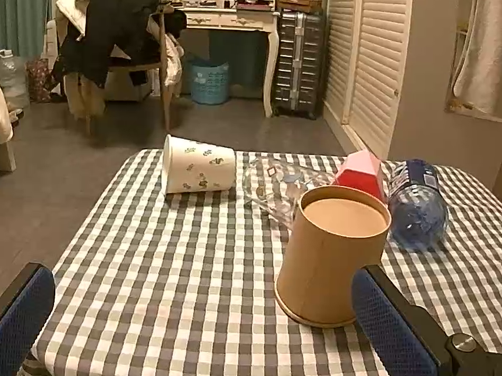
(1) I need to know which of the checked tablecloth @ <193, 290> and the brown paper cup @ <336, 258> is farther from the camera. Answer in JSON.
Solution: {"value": "checked tablecloth"}
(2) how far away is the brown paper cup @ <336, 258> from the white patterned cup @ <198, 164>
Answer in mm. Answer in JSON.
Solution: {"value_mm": 210}
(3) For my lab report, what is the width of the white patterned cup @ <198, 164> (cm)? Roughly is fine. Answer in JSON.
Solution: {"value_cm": 6}
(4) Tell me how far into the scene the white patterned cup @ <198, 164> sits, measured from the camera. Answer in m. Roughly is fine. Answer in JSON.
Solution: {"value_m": 0.40}
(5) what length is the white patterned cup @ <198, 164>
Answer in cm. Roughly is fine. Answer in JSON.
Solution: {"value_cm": 8}
